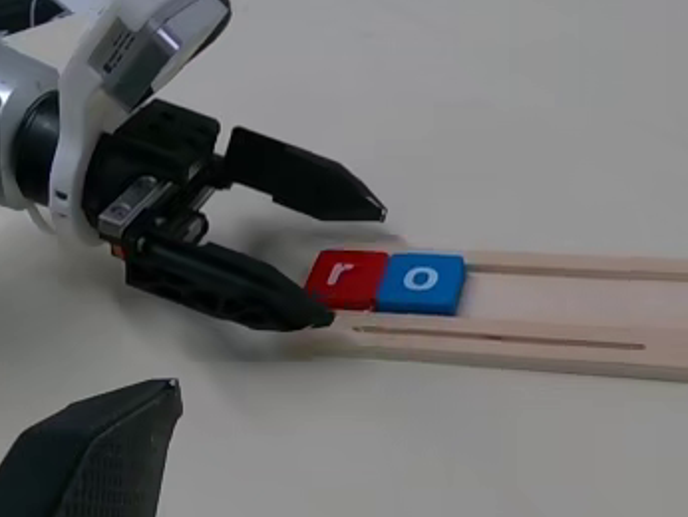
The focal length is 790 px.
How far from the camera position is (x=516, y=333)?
0.285m

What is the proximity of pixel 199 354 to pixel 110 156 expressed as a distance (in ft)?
0.269

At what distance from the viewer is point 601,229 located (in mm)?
336

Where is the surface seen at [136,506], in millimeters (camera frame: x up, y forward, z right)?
(-26, 82, -22)

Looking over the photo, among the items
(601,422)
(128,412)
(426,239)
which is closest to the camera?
(128,412)

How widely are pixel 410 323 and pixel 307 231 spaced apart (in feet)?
0.296

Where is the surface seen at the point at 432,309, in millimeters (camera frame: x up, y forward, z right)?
(-19, 298, 34)

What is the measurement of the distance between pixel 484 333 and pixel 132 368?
137mm

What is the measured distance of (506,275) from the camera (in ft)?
1.027

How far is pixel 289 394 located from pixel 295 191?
0.103 m

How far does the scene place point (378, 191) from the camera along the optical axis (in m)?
0.383

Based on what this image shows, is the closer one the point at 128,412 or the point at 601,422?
the point at 128,412

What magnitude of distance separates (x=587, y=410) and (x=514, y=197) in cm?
13.1

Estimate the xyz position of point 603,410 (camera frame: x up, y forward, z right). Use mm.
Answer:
(-51, 257, 87)

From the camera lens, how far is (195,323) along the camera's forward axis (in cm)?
32.4

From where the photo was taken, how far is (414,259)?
32.0 cm

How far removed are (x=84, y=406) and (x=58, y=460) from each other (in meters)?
0.016

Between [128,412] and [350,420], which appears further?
[350,420]

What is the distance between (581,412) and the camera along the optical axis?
0.258 m

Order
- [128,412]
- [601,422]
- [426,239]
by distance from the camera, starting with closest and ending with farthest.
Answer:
[128,412]
[601,422]
[426,239]

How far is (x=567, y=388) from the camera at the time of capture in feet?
0.876

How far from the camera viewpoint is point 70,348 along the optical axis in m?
0.326

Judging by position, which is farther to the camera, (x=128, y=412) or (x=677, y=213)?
(x=677, y=213)
